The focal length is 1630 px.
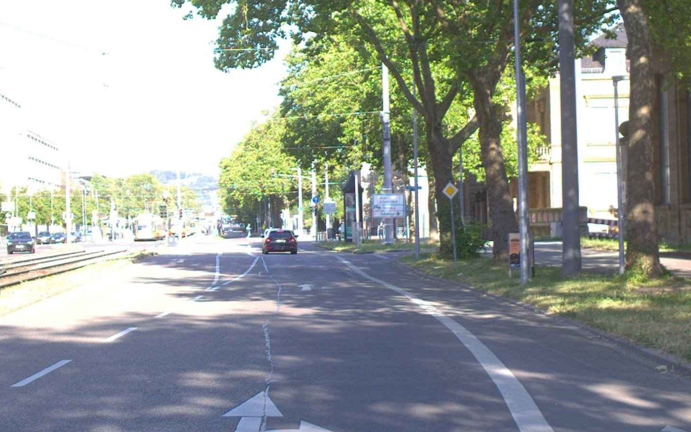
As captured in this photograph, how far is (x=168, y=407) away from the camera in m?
14.4

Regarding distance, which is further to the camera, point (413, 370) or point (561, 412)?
point (413, 370)

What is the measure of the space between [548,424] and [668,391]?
3463 millimetres

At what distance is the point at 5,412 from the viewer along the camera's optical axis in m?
14.1

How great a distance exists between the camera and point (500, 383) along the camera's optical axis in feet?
55.5

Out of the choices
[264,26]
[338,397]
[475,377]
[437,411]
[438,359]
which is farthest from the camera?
[264,26]

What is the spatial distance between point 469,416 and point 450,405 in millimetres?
832

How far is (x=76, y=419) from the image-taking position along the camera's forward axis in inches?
535

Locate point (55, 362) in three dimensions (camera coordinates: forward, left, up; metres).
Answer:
(19.39, 3.46, -1.73)

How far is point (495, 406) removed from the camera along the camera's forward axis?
14.7m

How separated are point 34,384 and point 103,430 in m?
3.99

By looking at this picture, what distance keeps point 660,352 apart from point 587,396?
434 cm

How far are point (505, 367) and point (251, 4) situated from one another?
90.1ft

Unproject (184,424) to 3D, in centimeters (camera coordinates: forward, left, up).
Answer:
(1317, 131, -168)

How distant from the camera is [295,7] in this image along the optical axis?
53.9m

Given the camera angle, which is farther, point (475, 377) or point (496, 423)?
point (475, 377)

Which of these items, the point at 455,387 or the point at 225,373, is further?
the point at 225,373

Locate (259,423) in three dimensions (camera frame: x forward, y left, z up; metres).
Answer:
(13.44, 0.71, -1.70)

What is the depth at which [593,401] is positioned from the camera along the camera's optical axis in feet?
50.6

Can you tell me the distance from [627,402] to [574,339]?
8.25 metres

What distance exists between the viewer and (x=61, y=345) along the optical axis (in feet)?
72.9

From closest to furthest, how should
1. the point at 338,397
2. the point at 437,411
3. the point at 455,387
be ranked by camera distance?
1. the point at 437,411
2. the point at 338,397
3. the point at 455,387

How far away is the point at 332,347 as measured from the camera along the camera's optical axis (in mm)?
21843
